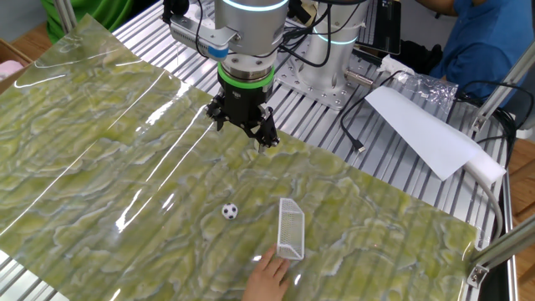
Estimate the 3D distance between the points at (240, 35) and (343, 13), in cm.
54.6
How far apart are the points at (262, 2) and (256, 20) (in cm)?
3.3
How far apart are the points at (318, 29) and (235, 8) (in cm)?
60.6
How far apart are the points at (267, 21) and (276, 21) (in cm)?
1.3
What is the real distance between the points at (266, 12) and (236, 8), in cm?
3.8
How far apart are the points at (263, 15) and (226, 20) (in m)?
0.049
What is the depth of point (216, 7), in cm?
50.7
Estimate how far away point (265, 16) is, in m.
0.483
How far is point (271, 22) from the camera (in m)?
0.486
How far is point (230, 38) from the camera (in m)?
0.508
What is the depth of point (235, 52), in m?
0.521
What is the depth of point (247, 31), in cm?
48.9
